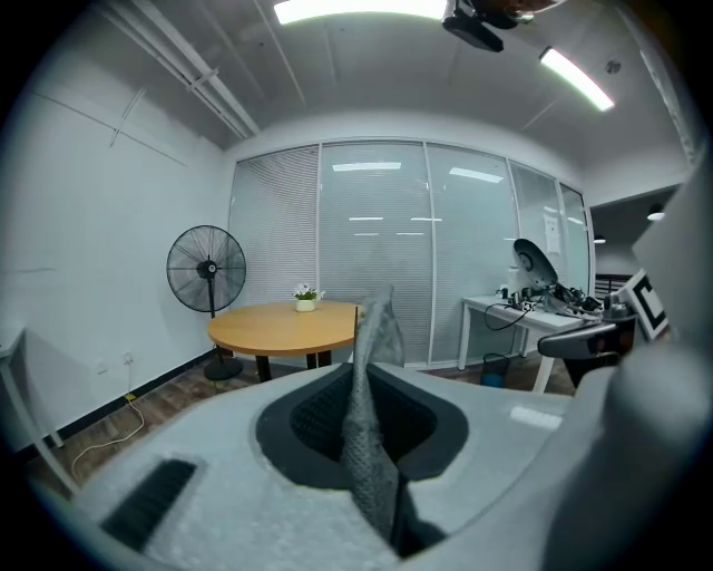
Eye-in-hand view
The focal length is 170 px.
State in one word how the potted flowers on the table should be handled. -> Gently
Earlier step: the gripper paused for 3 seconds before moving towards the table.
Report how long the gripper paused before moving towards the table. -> The gripper paused for 3 seconds.
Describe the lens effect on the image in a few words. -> Strong fisheye distortion with dark corners
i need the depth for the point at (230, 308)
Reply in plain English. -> Around 1.65 m.
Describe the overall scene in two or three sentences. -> The view shows an office-like room with white walls, a wood-look floor and a row of glass partition panels with blinds. A round wooden table with a small potted plant stands near a black standing fan on the left, while a white desk on the right holds a dark dish-shaped object and a jumble of cables and equipment. A pale gripper with a dark opening and a grey textured piece fills the foreground.
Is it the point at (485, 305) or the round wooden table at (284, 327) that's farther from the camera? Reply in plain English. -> That would be the point at (485, 305).
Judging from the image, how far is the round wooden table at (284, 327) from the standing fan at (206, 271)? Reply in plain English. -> Around 1.21 m, point to point.
